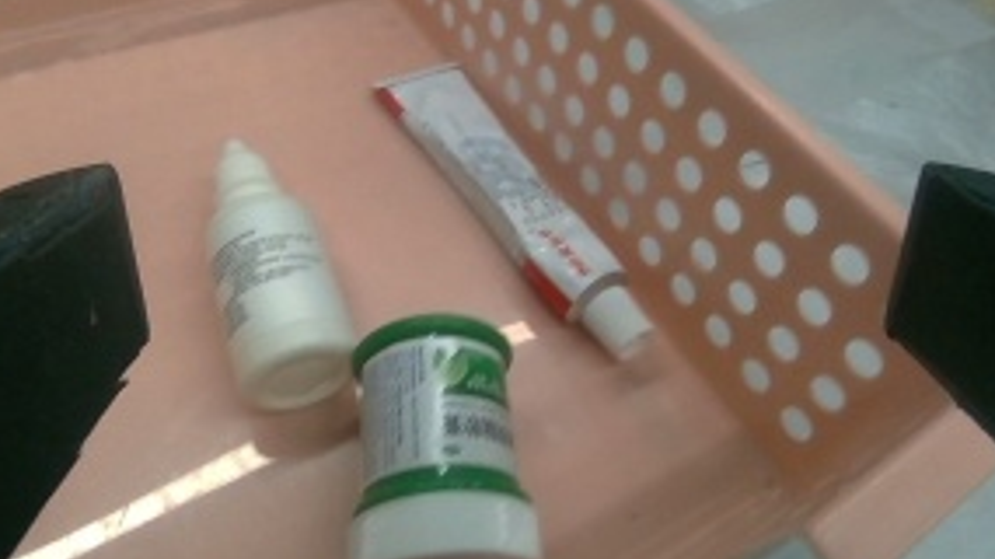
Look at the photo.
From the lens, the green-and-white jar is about 156 mm away.
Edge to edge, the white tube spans 23 mm.
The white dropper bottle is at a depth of 184 mm.
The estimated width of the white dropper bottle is 29 mm.
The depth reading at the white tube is 228 mm.
